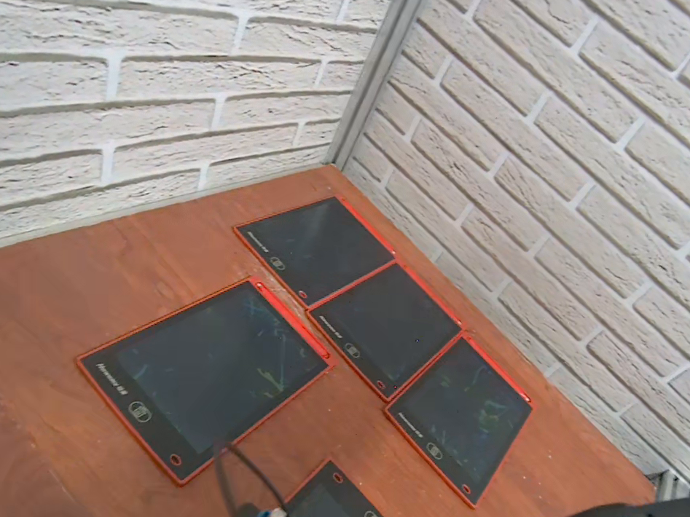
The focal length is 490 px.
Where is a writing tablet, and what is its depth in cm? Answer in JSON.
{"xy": [216, 365], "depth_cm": 49.4}
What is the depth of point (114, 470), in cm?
39.6
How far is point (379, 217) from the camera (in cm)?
79.1
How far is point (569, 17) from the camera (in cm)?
60.1
